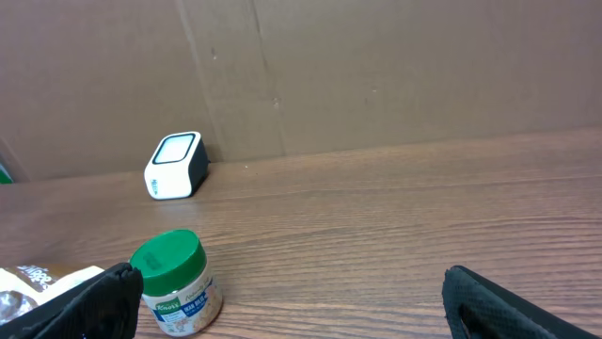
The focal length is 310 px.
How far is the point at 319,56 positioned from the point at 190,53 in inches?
9.89

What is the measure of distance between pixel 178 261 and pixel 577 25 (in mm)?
642

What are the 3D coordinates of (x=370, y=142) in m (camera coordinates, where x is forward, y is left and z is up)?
(0.612, -0.144, 0.051)

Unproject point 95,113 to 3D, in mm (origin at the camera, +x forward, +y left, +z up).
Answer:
(702, 470, 127)

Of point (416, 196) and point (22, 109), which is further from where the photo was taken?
point (22, 109)

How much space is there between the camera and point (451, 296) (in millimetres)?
92

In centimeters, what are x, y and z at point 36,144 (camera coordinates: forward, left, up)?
(78.5, 68.1, 6.1)

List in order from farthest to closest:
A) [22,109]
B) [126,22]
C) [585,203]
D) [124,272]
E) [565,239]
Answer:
1. [22,109]
2. [126,22]
3. [585,203]
4. [565,239]
5. [124,272]

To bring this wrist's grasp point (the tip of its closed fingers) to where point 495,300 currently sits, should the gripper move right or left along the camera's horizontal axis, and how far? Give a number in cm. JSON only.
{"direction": "right", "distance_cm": 4.7}

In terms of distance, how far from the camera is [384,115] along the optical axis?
581 mm

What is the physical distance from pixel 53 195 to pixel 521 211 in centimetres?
89.7

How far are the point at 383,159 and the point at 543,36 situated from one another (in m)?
0.312

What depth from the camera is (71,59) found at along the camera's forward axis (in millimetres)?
647

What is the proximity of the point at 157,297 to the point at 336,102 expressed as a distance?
44.4cm

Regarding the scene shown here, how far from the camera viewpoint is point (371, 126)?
0.597 m

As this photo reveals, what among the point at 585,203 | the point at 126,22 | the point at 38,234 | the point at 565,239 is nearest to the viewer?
the point at 565,239

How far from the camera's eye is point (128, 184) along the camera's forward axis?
676 mm

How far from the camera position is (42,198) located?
69.4cm

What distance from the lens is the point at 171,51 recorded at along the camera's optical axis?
23.42 inches

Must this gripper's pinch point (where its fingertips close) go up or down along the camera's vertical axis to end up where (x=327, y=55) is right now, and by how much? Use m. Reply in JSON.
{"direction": "up", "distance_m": 0.238}

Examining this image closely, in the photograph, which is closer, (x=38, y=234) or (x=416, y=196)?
(x=416, y=196)

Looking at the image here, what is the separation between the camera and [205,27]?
562 mm

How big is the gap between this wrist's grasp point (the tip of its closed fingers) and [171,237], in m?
0.249

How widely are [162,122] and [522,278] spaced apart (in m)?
0.679

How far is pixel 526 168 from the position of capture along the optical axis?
45.1 centimetres

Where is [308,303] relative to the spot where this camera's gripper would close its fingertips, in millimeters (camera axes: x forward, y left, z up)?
(212, -10, -101)

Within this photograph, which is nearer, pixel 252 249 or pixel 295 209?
pixel 252 249
